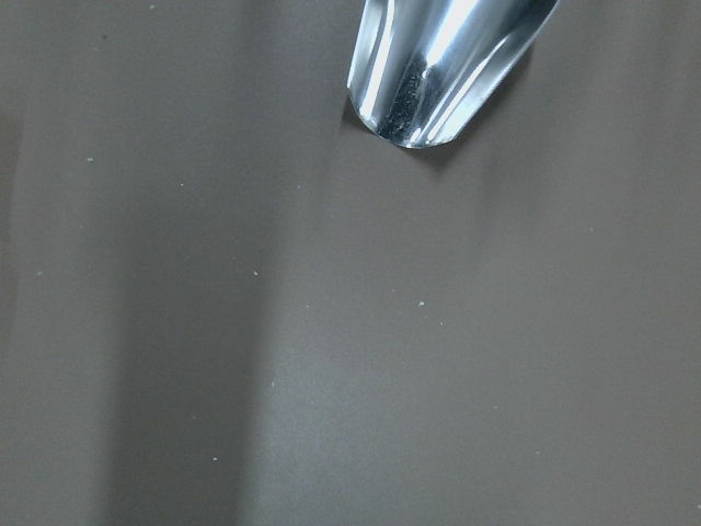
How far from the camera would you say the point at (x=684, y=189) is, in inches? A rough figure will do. 12 inches
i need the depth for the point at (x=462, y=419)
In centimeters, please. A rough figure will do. 32 centimeters
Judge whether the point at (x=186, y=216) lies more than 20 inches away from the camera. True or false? False
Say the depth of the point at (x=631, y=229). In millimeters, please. 311 millimeters
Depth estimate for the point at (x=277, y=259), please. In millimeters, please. 309 millimeters
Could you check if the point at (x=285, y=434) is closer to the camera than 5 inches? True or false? False
